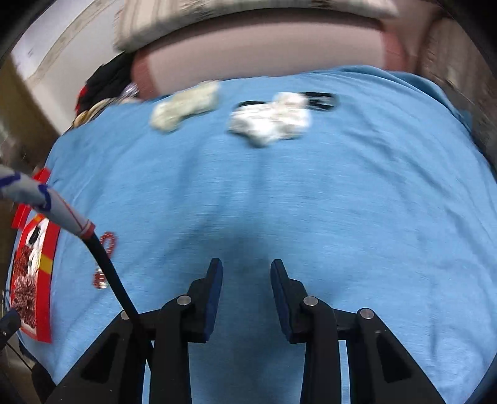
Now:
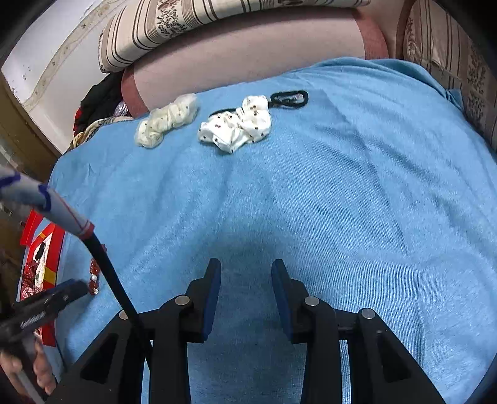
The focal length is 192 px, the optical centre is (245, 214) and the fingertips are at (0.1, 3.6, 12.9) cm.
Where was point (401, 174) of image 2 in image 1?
[421, 186]
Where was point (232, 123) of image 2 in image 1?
[265, 116]
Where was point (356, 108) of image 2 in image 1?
[383, 119]
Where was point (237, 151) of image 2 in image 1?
[270, 145]
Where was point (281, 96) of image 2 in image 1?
[309, 96]
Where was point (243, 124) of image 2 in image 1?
[278, 119]
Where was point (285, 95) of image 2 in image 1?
[314, 95]
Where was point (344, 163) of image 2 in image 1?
[374, 170]
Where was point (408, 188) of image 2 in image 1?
[427, 199]
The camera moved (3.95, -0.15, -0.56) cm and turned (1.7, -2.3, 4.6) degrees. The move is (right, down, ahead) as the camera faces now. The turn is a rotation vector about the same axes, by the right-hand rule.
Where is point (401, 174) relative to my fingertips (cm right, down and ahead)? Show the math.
Match in image 1: (421, 186)
Lens distortion: too large to triangulate
Estimated depth: about 13.3 cm
Right of the camera: about 14.7 cm
Down from the camera: about -3.8 cm
From the fingertips = (right, down, depth) - fingertips = (14.7, -3.8, 13.3) - (0.1, 3.6, 12.9) = (14.6, -7.4, 0.4) cm
Between the fingers? no
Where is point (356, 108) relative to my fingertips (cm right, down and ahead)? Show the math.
Match in image 1: (383, 119)
Lens distortion: too large to triangulate
Estimated depth: about 19.2 cm
Right of the camera: about 14.6 cm
Down from the camera: about -13.9 cm
From the fingertips = (right, down, depth) - fingertips = (14.6, -13.9, 19.2) - (0.1, 3.6, 12.9) = (14.5, -17.5, 6.3) cm
Between the fingers? no
